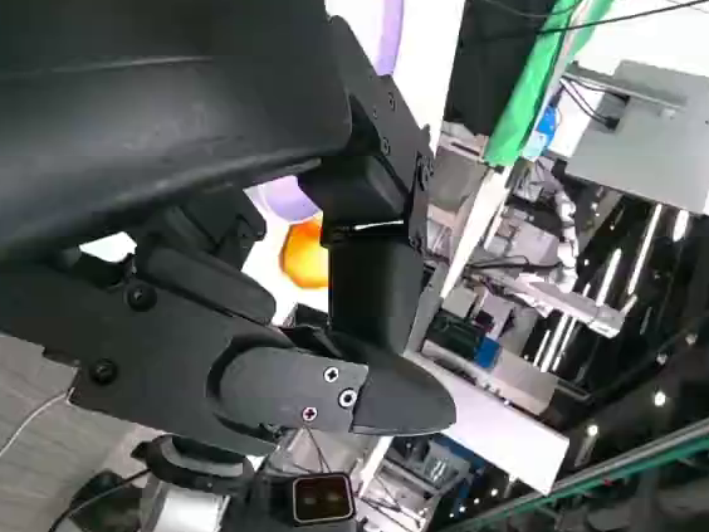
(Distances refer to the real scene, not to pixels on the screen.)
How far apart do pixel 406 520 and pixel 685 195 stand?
445.0cm

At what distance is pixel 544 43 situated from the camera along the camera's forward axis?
82.6 centimetres

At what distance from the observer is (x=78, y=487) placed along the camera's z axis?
1646 mm

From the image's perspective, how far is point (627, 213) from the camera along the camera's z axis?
164.24 inches

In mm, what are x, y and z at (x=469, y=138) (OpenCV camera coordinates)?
(240, -266, 1037)

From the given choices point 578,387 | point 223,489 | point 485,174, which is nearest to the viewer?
point 223,489

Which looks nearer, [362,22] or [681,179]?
[362,22]

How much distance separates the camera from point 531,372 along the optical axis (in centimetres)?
477.8

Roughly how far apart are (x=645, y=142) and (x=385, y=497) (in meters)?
4.37

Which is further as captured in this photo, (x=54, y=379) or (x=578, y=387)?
(x=578, y=387)

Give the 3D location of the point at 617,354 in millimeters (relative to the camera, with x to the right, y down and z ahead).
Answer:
(2461, 826, 4555)

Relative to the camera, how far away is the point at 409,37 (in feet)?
1.66

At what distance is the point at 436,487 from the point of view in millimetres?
4828

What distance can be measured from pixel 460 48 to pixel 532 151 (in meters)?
0.52

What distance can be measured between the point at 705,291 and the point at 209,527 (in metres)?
4.09

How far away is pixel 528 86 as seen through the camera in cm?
88.9

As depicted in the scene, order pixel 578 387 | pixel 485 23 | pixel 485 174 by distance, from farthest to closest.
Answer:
pixel 578 387
pixel 485 174
pixel 485 23

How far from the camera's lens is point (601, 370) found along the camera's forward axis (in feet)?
15.37

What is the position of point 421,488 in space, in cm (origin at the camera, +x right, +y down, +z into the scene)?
(67.0, 222.7, 485.9)

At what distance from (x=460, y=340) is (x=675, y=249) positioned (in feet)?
6.27

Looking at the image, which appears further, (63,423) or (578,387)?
(578,387)

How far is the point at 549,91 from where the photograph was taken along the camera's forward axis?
96.3 centimetres

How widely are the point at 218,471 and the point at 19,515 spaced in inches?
59.30
